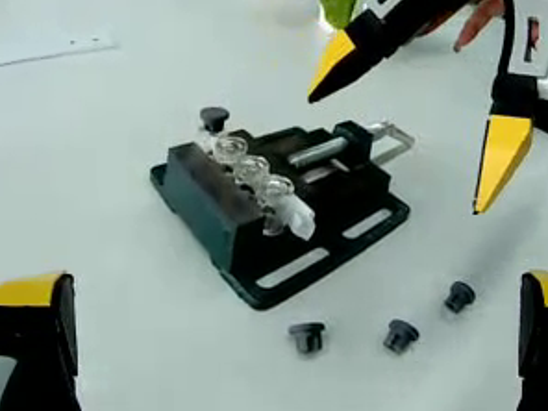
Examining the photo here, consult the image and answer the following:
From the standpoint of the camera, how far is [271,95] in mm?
432

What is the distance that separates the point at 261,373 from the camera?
0.192 m

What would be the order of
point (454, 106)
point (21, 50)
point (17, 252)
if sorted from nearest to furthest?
point (17, 252)
point (21, 50)
point (454, 106)

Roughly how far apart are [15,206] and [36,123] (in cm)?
11.4

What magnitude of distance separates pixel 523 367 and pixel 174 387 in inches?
6.11

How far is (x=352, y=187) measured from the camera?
0.928ft

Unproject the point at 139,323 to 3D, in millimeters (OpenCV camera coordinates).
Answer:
(-72, 67, 200)

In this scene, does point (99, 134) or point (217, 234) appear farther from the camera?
point (99, 134)

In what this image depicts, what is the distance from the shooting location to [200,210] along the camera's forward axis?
9.22 inches

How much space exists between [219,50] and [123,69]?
0.493 ft

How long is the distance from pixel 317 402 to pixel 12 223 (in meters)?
0.216

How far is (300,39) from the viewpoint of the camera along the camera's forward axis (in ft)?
2.015

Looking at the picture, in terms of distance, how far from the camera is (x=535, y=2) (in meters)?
0.149

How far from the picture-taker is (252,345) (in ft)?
0.669

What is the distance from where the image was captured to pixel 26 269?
0.204 m

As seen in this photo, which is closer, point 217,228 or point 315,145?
point 217,228

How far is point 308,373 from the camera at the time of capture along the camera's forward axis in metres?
0.195

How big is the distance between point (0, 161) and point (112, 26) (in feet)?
1.162

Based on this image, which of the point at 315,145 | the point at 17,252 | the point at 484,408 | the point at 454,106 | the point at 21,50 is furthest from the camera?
the point at 454,106

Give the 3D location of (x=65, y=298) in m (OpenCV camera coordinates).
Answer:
(-0.058, 0.029, 0.098)

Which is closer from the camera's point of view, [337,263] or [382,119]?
[337,263]

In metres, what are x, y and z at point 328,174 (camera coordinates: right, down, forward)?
(0.040, -0.022, 0.289)

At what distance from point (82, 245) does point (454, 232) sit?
0.900 feet
